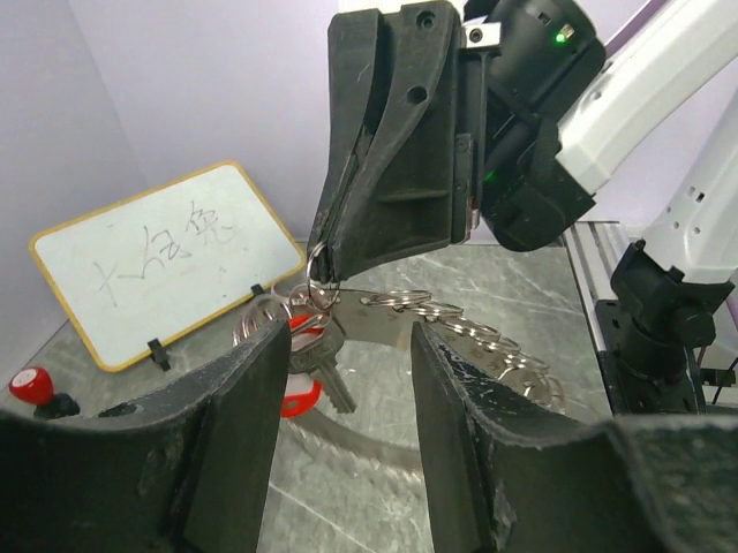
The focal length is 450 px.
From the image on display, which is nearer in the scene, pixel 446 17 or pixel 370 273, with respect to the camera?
pixel 446 17

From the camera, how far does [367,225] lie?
0.160 m

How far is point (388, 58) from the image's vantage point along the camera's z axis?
18.7 centimetres

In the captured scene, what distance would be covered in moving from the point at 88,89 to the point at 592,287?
2.579 feet

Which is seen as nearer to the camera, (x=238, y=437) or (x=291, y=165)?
(x=238, y=437)

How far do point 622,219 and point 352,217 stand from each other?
0.687 m

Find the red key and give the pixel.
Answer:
(300, 398)

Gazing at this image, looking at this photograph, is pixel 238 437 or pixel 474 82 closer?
pixel 238 437

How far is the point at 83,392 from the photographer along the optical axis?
1.790ft

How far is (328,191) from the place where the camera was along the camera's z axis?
0.520ft

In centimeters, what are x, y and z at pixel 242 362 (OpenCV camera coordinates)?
(-2.9, 1.9, 10.5)

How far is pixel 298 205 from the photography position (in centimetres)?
78.2

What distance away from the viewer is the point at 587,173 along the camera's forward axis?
0.292 meters

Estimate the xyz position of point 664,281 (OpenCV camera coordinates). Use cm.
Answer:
(25.8, 0.2, 38.9)

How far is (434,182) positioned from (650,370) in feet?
1.289

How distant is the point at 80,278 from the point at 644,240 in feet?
2.085

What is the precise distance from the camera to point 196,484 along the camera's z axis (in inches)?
2.87

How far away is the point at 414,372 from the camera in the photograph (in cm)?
14.1
